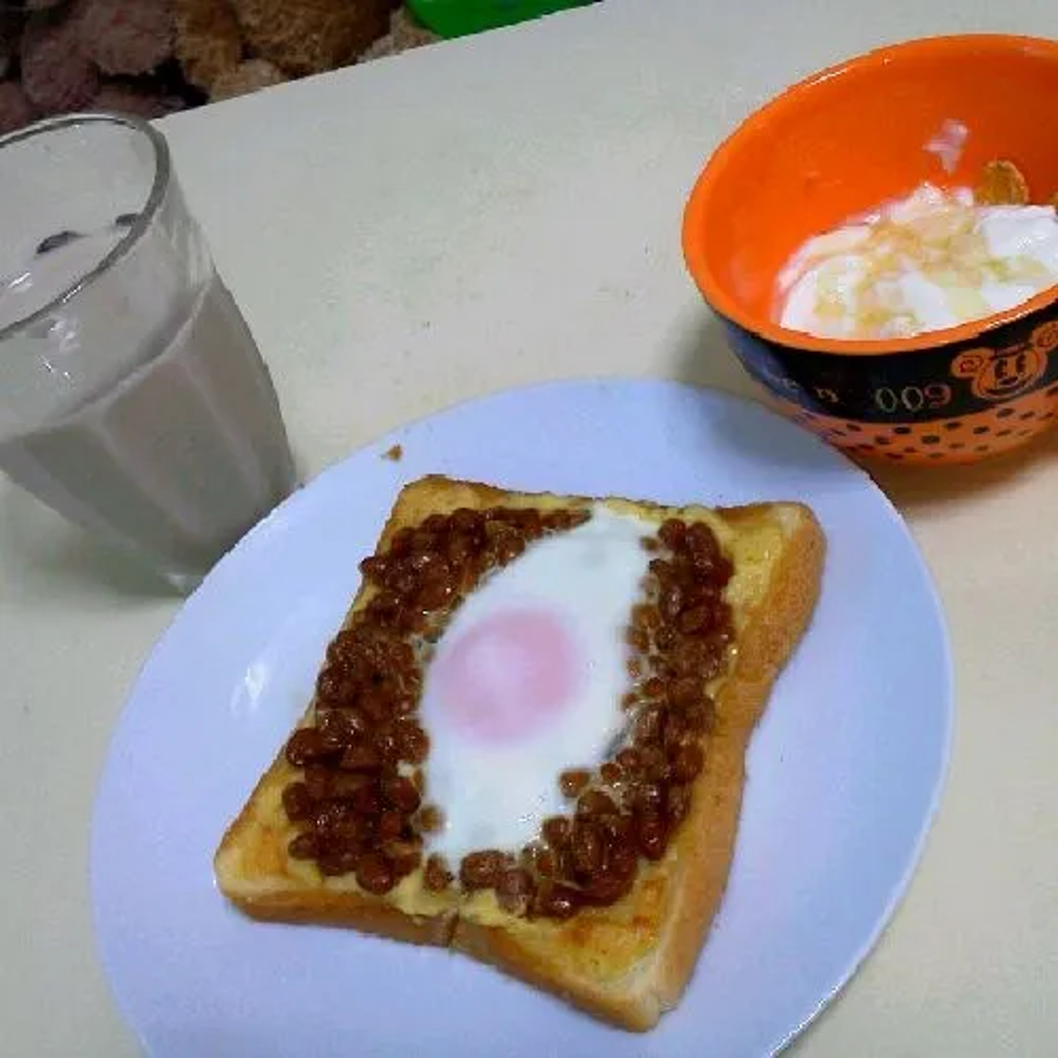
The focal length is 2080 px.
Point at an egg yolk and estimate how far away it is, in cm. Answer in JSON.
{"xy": [508, 676], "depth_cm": 50.2}
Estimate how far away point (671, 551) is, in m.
0.523
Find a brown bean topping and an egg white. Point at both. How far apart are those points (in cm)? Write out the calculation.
Brown bean topping: pixel (390, 728), depth ~ 50.6 cm
Egg white: pixel (582, 726), depth ~ 49.1 cm
Gap across the image ~ 4.6 cm
Depth gap = 50.6 - 49.1 = 1.5 cm
Straight-line distance = sqrt(gap across the image**2 + depth gap**2) = sqrt(4.6**2 + 1.5**2) = 4.8 cm
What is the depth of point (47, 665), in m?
0.600
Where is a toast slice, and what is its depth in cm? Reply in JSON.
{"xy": [667, 887], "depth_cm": 47.4}
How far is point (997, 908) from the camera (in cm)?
46.5
